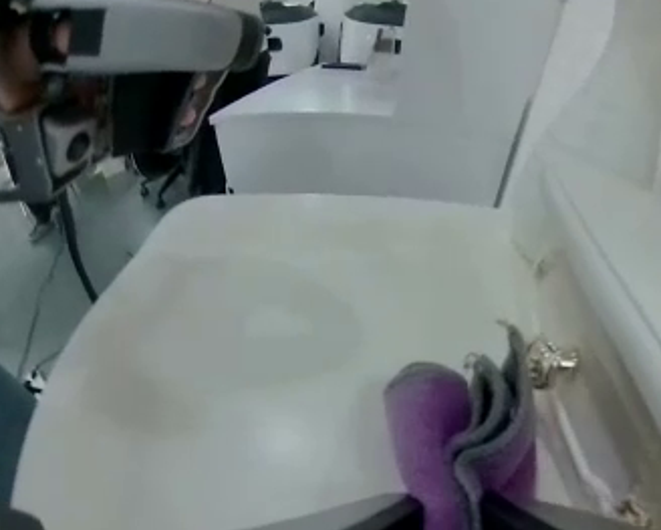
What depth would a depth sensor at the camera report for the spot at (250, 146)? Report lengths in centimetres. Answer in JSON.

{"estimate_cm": 67.5}

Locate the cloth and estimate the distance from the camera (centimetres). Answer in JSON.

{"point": [454, 428], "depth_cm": 9.0}

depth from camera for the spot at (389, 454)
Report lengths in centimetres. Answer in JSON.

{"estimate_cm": 11.6}

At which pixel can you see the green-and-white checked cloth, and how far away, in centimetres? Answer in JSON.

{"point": null, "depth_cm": null}

